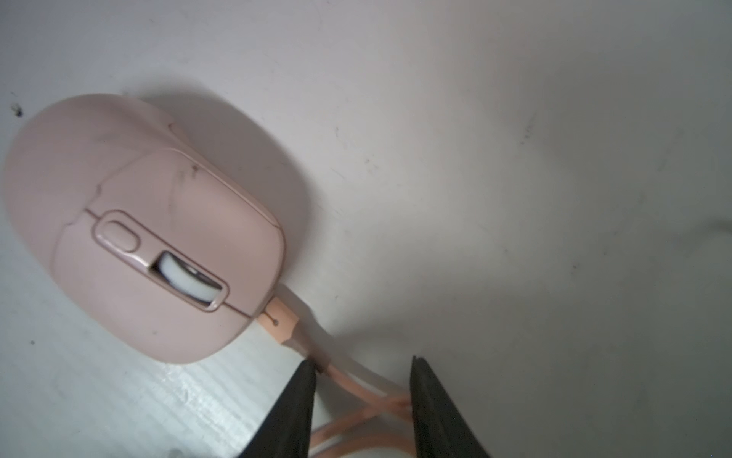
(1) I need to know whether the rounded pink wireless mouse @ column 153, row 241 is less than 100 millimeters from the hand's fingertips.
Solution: yes
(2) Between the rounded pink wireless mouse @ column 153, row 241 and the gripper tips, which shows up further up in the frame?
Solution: the rounded pink wireless mouse @ column 153, row 241
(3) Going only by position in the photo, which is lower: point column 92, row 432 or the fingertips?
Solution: point column 92, row 432
